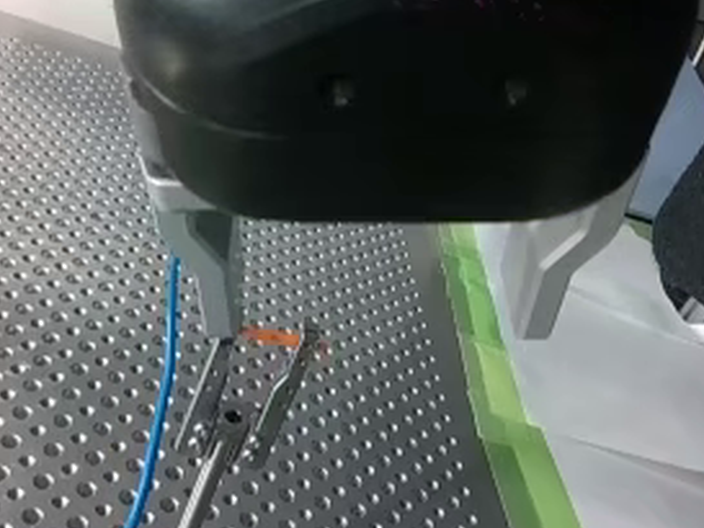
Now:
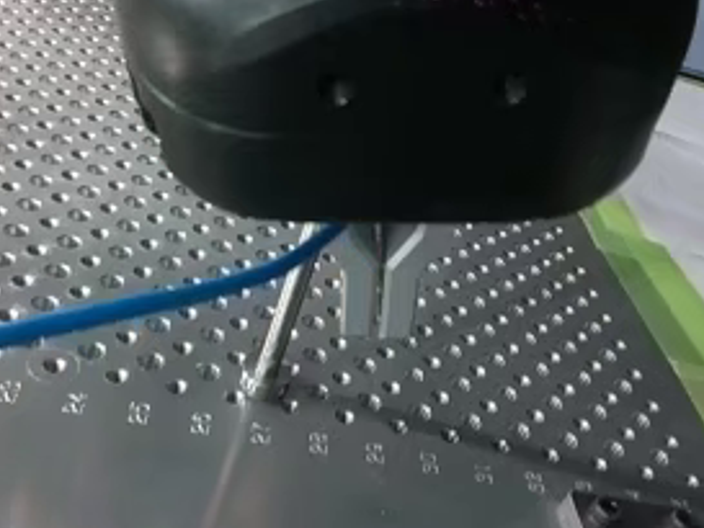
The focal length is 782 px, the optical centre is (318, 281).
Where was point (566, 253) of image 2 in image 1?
[449, 446]
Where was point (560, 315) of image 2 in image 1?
[432, 519]
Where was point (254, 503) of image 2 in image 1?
out of view
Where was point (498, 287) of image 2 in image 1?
[380, 490]
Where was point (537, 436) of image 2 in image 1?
out of view
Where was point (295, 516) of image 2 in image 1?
out of view
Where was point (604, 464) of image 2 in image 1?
out of view
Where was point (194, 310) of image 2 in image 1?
out of view
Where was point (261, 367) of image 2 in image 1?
out of view
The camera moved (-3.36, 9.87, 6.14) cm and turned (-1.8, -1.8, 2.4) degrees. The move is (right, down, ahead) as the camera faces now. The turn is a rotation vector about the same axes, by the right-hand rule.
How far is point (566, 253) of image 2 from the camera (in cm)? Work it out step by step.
Same point in image 1: (449, 446)
Lens distortion: small
With the camera's turn undone = (449, 446) rotated by (1.8, 1.8, -2.4) degrees = (480, 415)
Disparity in y = 415 - 253 = 162 px
Pixels from centre = 415 - 281 = 134 px
Depth = (focal length * move down - pixels from centre * move ahead) / disparity = (782 * 9.87 - 134 * 6.14) / 162 = (7718.34 - 822.76) / 162 = 6895.58 / 162 = 42.6 cm
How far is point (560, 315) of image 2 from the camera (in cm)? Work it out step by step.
Same point in image 1: (432, 519)
Lens distortion: small
With the camera's turn undone = (432, 519) rotated by (1.8, 1.8, -2.4) degrees = (465, 488)
Disparity in y = 488 - 315 = 173 px
Pixels from centre = 488 - 281 = 207 px
Depth = (focal length * move down - pixels from centre * move ahead) / disparity = (782 * 9.87 - 207 * 6.14) / 173 = (7718.34 - 1270.98) / 173 = 6447.36 / 173 = 37.3 cm
